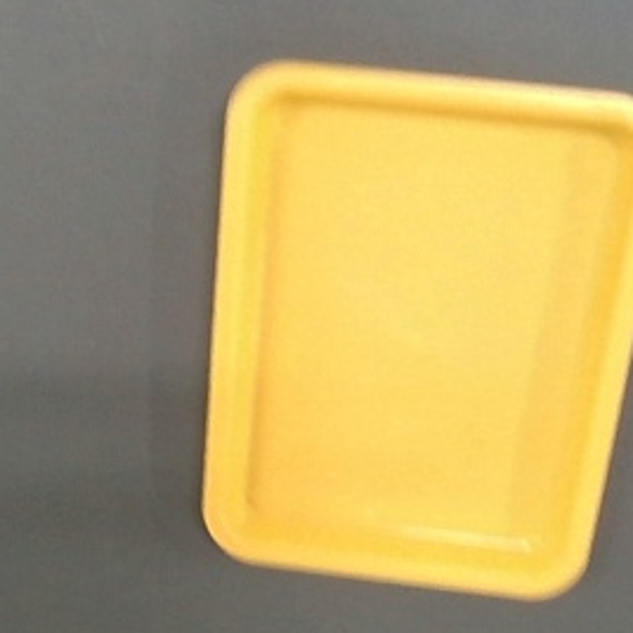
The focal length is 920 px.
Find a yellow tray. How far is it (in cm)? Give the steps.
Position in the image: (435, 239)
Edges: (402, 582), (454, 79)
Span in pixels = sqrt((454 - 402)^2 + (582 - 79)^2) = 506 px
True span ≈ 33.8 cm
Depth = focal length * true span / span in pixels = 920 * 33.8 / 506 = 61.5 cm
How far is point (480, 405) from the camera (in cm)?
62.6
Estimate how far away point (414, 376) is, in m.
0.63
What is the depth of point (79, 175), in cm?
61.1
